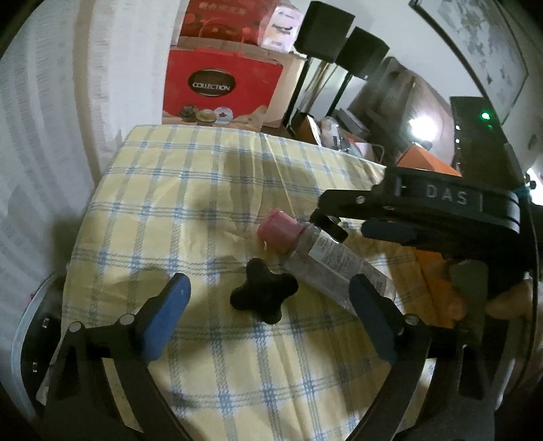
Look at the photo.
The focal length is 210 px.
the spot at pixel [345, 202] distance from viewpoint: 0.127 m
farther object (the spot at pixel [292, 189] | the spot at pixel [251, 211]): The spot at pixel [292, 189]
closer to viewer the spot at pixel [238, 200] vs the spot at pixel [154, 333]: The spot at pixel [154, 333]
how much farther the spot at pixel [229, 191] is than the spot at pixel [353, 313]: 0.047 m
